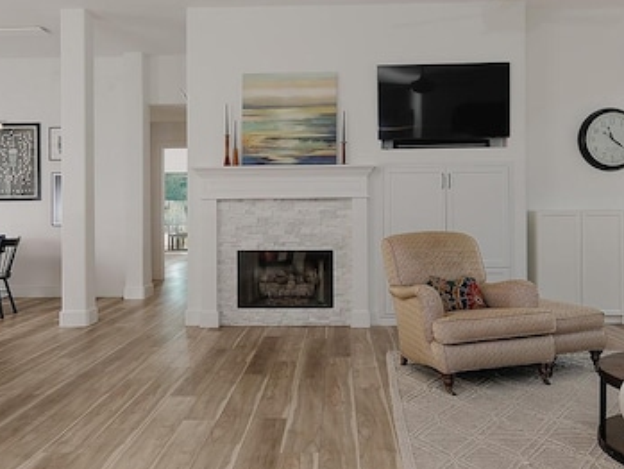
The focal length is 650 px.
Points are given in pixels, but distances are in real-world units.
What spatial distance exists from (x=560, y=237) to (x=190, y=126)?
12.0ft

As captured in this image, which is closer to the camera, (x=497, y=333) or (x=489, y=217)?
(x=497, y=333)

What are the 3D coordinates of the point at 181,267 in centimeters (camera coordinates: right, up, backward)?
(-253, -64, -1254)

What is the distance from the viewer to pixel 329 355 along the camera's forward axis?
16.2ft

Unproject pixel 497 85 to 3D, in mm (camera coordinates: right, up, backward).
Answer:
(1721, 1383, -6177)

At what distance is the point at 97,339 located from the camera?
5.55 m

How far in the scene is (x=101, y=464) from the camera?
276 centimetres

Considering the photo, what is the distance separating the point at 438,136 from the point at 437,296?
2.52m

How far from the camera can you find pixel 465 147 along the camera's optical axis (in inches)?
246

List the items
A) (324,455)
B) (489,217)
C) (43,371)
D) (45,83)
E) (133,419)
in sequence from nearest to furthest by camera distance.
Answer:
(324,455) < (133,419) < (43,371) < (489,217) < (45,83)

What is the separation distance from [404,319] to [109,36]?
16.0ft

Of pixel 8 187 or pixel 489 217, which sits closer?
pixel 489 217

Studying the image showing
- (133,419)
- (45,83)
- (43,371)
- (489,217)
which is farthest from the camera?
(45,83)

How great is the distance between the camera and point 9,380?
4.18 meters

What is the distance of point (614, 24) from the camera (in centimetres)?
654

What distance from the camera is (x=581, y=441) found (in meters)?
3.05

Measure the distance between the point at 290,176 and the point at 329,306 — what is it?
1294 mm

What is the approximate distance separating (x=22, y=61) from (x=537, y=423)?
750 cm

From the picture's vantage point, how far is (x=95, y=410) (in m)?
3.53

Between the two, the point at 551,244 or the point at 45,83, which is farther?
the point at 45,83

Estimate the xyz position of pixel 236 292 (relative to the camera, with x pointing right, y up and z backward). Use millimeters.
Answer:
(-726, -561, -6256)

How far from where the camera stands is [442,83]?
6.17m

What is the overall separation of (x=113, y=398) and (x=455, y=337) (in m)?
2.03
